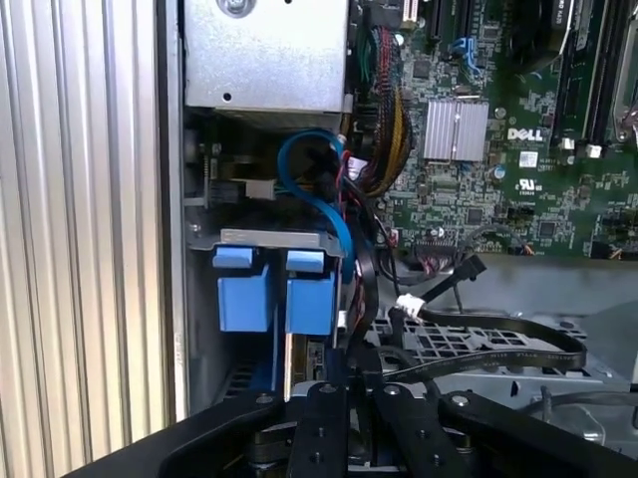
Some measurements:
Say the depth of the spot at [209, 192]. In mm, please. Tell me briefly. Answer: Roughly 185 millimeters from the viewpoint.
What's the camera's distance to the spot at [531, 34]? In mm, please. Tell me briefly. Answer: Roughly 230 millimeters.
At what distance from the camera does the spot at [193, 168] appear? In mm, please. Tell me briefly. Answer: Roughly 177 millimeters.
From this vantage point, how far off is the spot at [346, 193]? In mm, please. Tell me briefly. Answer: I'd say 227 millimeters.
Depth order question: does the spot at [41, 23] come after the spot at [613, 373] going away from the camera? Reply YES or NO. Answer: YES
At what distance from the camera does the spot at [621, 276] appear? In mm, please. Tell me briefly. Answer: Roughly 324 millimeters.
